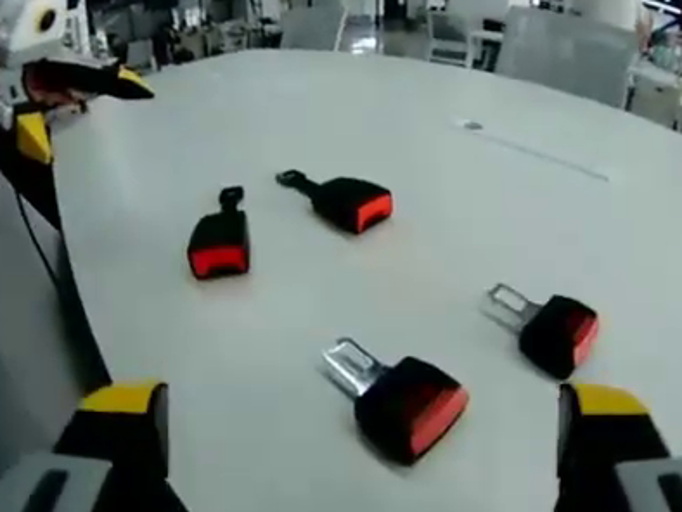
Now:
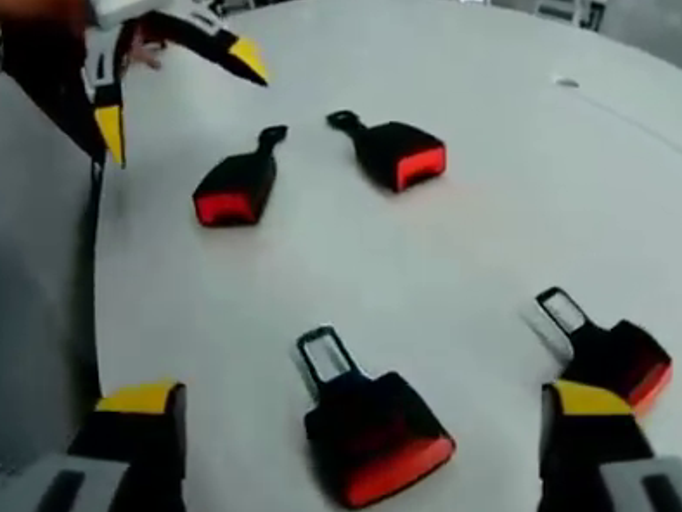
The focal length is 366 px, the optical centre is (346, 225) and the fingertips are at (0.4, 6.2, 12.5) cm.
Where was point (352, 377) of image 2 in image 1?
[376, 368]
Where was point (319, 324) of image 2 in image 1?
[336, 337]
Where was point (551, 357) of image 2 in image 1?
[507, 331]
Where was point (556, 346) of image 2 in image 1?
[509, 324]
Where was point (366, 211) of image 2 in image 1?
[334, 251]
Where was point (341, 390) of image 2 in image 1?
[374, 377]
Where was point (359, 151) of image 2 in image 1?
[315, 203]
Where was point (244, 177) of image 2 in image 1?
[232, 233]
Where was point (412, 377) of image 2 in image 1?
[422, 357]
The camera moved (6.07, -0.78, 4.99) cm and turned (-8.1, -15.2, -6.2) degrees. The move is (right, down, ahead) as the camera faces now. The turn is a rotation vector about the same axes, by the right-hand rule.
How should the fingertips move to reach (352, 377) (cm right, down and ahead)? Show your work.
Same point in image 1: (376, 368)
Lens distortion: small
With the camera's turn undone = (376, 368) rotated by (8.1, 15.2, 6.2) degrees = (461, 324)
Parallax in x = 461 − 352 = 109 px
Pixels from centre = 461 − 346 = 115 px
Depth = (focal length × move right − pixels from centre × move ahead) / parallax = (366 × 6.07 − 115 × 4.99) / 109 = (2221.62 − 573.85) / 109 = 1647.77 / 109 = 15.1 cm
Right of the camera ≈ 0.3 cm
Down from the camera ≈ 6.7 cm
From the fingertips = (right, down, depth) − fingertips = (0.3, 6.7, 15.1) − (0.4, 6.2, 12.5) = (-0.1, 0.5, 2.6) cm
Between the fingers? no
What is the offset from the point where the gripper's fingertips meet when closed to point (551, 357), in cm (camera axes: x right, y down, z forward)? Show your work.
Same point in image 1: (507, 331)
Lens distortion: too large to triangulate
Estimated depth ≈ 15.9 cm
Right of the camera ≈ 10.6 cm
Down from the camera ≈ 6.8 cm
From the fingertips = (right, down, depth) − fingertips = (10.6, 6.8, 15.9) − (0.4, 6.2, 12.5) = (10.2, 0.6, 3.4) cm
Between the fingers? no
